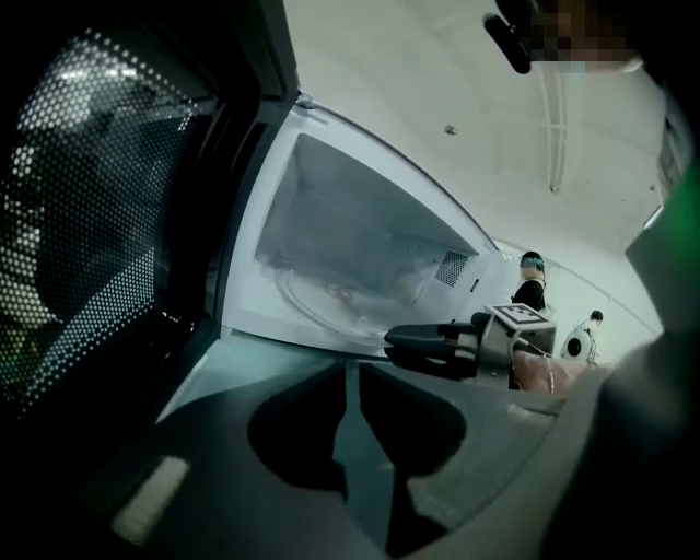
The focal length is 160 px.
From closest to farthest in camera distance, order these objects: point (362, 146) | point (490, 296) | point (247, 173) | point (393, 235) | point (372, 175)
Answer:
1. point (247, 173)
2. point (362, 146)
3. point (372, 175)
4. point (490, 296)
5. point (393, 235)

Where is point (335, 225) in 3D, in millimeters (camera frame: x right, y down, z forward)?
(-40, -136, 393)

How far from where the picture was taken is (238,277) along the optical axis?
13.3 centimetres

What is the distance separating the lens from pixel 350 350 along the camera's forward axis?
21.5cm

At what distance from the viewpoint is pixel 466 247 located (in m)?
0.215

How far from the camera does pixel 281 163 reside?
0.375 ft

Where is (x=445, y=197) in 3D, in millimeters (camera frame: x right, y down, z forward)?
(107, -95, 162)

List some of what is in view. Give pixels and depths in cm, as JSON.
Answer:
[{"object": "plate", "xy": [329, 301], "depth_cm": 26.3}]

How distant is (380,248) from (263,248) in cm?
29.3

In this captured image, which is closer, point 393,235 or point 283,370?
point 283,370

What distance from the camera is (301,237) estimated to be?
0.383 metres

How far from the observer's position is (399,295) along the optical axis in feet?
1.138

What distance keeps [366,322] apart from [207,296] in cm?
21.1

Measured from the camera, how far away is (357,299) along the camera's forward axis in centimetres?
32.8

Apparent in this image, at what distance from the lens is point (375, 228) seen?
41.8 cm

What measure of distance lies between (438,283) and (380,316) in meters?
0.118

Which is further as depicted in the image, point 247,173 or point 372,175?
point 372,175

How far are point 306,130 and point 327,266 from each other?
33.4 cm
